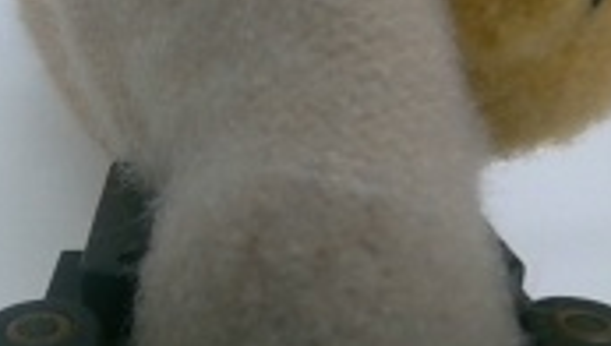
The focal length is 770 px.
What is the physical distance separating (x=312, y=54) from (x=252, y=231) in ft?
0.06

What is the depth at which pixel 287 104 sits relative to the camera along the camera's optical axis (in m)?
0.07

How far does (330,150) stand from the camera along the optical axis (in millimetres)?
69

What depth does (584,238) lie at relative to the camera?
0.17 meters

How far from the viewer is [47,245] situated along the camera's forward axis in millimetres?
139

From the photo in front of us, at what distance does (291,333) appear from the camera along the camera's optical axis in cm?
6.4

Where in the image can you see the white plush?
(263, 65)

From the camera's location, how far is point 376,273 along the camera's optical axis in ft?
0.22

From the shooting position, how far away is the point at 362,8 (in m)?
0.07

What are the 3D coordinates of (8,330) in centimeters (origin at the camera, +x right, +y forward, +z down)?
(-3.1, 7.6, 1.6)

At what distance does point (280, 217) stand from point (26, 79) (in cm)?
9.5

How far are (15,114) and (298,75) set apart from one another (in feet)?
0.29

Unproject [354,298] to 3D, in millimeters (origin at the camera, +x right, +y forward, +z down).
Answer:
(4, 65, 11)

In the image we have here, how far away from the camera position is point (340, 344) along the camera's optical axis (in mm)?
63
